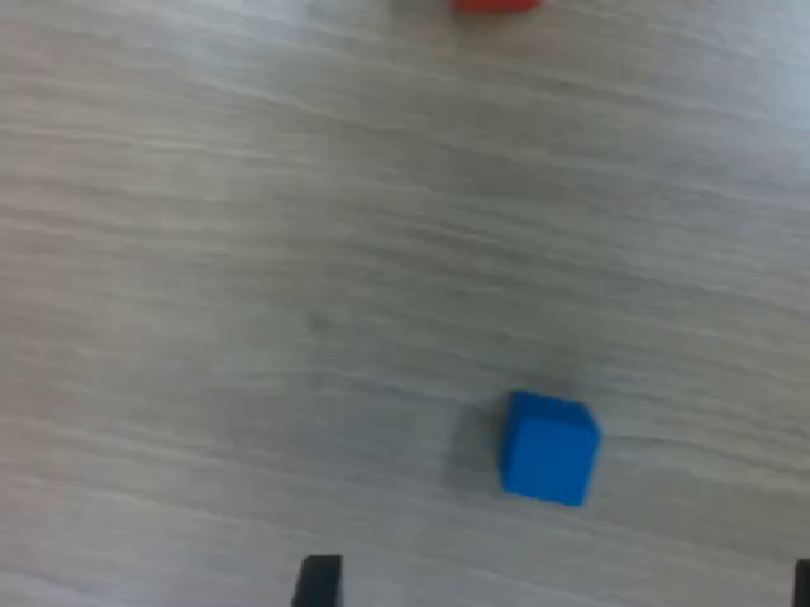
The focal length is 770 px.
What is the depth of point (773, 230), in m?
0.246
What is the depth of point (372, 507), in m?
0.271
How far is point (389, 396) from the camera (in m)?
0.261
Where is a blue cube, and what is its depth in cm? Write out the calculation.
Pixel: (552, 436)
Edges: (539, 497), (559, 400)
Apparent size = √((559 - 539)² + (497 - 400)²) = 99 px
Real size ≈ 3.3 cm
Depth = focal length × real size / apparent size = 770 × 3.3 / 99 = 25.7 cm
